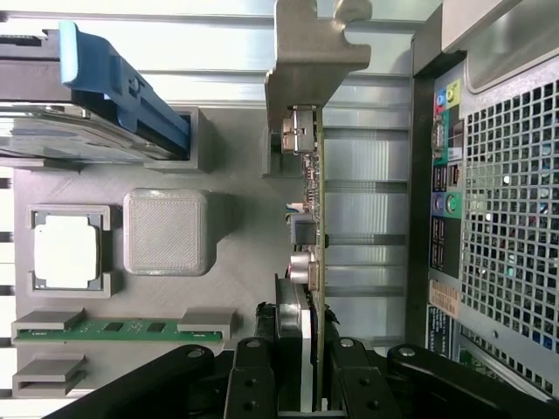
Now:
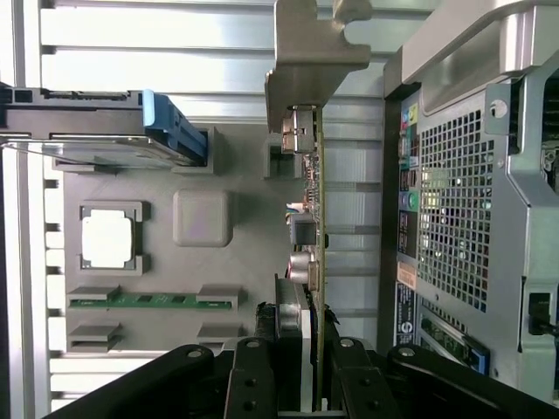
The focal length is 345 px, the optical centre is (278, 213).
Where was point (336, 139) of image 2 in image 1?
[351, 128]
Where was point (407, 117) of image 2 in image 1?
[444, 98]
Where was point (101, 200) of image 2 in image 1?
[59, 203]
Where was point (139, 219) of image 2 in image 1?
[106, 227]
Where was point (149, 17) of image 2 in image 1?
out of view
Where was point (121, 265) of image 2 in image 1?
[84, 285]
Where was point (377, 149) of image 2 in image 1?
[404, 140]
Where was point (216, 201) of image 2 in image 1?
[188, 207]
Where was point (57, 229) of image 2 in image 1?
[9, 239]
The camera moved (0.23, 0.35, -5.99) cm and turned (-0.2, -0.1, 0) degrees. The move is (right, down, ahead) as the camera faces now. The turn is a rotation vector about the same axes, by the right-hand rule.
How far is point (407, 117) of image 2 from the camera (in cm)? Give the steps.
Same point in image 1: (444, 98)
Lens distortion: small
With the camera's turn undone = (444, 98) rotated by (0.2, 0.1, 0) degrees = (445, 97)
Shift in x = 445 − 407 = 38 px
Pixels from centre = 445 − 278 = 167 px
Depth = (focal length × move right − pixels from centre × move ahead) / shift = (345 × 0.23 − 167 × (-5.99)) / 38 = (79.35 − (-1000.33)) / 38 = 1079.68 / 38 = 28.4 cm
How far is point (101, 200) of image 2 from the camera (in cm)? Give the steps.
Same point in image 1: (59, 203)
Lens distortion: small
With the camera's turn undone = (59, 203) rotated by (0.2, 0.1, 0) degrees = (60, 202)
Shift in x = 60 − 101 = -41 px
Pixels from centre = 60 − 278 = -218 px
Depth = (focal length × move right − pixels from centre × move ahead) / shift = (345 × 0.23 − (-218) × (-5.99)) / (-41) = (79.35 − 1305.82) / (-41) = -1226.47 / (-41) = 29.9 cm
